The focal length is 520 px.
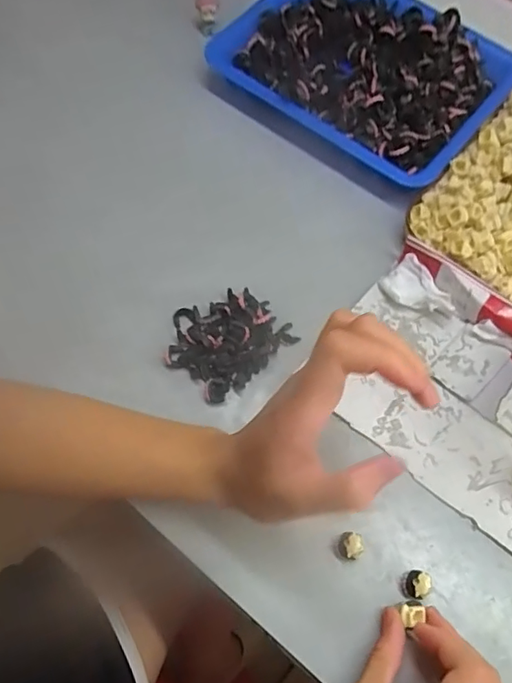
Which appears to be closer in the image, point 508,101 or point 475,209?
point 475,209

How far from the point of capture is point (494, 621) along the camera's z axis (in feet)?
0.914

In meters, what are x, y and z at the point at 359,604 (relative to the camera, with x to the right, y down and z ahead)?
(0.062, 0.158, 0.285)

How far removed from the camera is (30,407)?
0.317 meters

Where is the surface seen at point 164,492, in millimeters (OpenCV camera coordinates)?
(-52, 88, 289)

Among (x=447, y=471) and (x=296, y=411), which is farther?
(x=447, y=471)

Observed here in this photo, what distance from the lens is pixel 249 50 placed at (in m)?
0.479

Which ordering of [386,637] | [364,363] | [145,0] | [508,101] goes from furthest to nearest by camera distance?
1. [145,0]
2. [508,101]
3. [386,637]
4. [364,363]

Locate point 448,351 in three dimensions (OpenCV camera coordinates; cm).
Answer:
(13.5, 1.0, 35.9)

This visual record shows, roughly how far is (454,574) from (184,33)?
0.491 m

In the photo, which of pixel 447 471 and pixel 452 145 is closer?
pixel 447 471

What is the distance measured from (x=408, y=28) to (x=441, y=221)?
195mm

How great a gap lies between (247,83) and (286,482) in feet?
1.123

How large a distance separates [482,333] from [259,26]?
0.320 metres

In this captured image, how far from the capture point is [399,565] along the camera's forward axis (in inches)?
11.59

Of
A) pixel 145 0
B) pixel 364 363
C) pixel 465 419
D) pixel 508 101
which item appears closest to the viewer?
pixel 364 363

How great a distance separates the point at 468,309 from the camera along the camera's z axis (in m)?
0.364

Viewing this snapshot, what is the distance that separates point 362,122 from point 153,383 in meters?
0.260

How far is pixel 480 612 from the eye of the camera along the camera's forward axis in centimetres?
28.2

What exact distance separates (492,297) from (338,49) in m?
0.265

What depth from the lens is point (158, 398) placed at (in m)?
0.357

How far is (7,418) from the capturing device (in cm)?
31.3

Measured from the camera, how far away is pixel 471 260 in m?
0.370
